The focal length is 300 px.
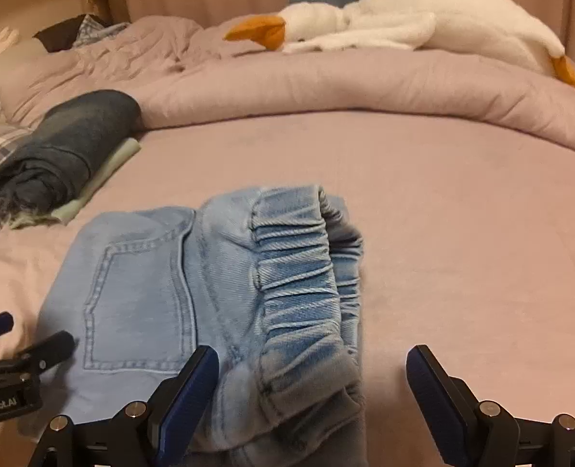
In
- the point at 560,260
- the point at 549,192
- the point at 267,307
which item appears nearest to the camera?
the point at 267,307

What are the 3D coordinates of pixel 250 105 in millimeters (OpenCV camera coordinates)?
(-53, -177, 386)

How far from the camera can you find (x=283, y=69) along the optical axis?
367 mm

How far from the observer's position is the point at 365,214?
8.66 inches

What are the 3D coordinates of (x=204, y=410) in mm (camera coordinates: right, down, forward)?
(-31, 61, 89)

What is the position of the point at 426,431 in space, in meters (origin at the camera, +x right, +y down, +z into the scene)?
(0.063, 0.090, 0.104)

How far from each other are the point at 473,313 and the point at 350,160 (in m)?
0.185

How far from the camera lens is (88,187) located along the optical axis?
0.334 meters

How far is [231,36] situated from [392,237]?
53.3 centimetres

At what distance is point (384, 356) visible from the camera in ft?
0.451

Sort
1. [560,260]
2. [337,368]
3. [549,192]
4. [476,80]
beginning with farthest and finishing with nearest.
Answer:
[476,80] > [549,192] > [560,260] > [337,368]

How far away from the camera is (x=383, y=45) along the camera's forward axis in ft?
1.304

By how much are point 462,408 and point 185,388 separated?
8.4 cm

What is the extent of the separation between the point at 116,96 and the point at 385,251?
43.9 cm

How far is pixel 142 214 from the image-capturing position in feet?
0.699

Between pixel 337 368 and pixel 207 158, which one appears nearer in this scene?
pixel 337 368

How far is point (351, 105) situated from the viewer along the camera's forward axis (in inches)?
14.27

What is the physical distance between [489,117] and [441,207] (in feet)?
0.718

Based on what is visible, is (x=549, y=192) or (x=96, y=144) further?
(x=96, y=144)

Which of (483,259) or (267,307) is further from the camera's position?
(483,259)

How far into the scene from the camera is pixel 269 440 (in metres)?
0.092

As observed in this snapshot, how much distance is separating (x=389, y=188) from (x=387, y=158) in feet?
0.170

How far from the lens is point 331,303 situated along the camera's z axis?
10.4cm
